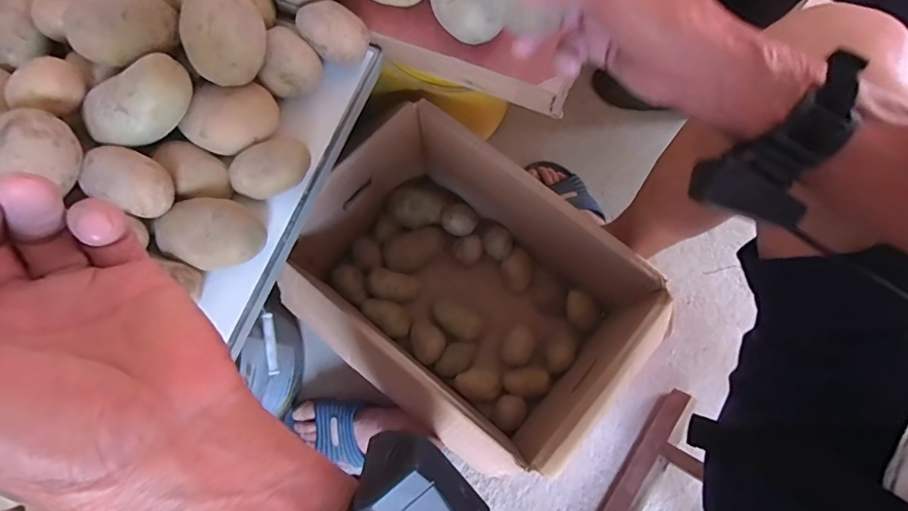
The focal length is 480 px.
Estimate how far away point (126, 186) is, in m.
0.37
